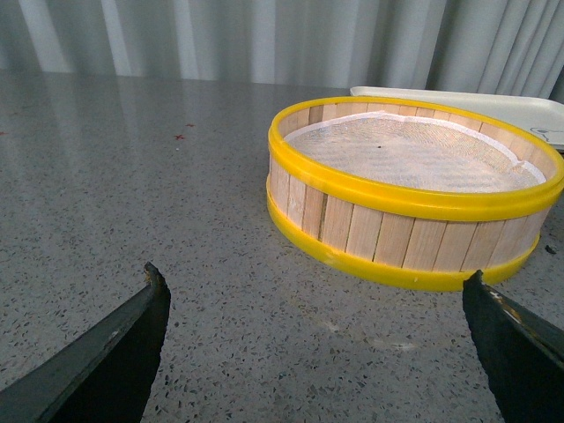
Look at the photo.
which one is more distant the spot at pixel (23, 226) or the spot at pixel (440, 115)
The spot at pixel (440, 115).
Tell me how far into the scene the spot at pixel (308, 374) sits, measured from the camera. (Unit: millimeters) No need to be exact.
About 164mm.
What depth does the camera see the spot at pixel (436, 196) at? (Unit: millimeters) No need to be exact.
About 186mm.
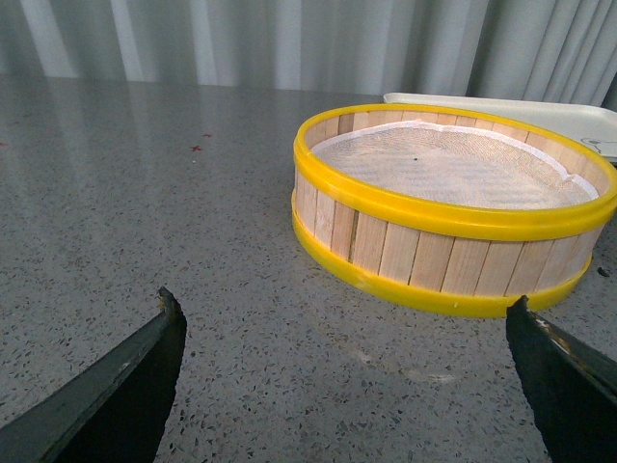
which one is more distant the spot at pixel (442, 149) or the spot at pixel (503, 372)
The spot at pixel (442, 149).
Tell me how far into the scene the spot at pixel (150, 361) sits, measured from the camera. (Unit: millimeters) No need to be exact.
About 79mm.
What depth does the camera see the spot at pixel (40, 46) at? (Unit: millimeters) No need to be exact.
About 691mm.
